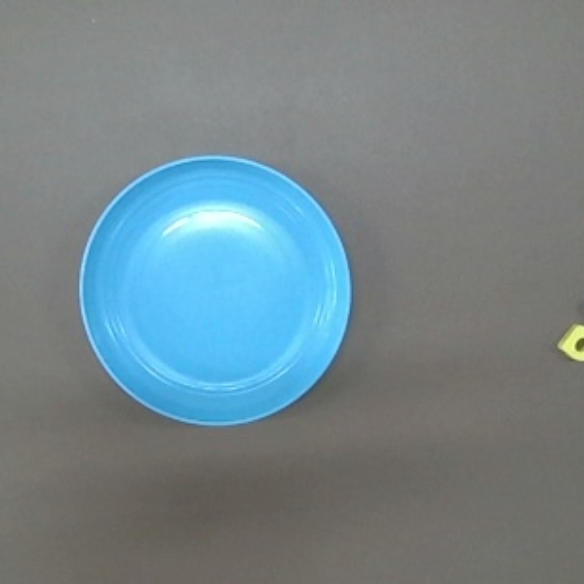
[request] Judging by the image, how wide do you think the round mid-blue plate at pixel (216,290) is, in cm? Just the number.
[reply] 19.7
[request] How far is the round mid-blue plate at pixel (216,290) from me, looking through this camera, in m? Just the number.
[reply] 0.552
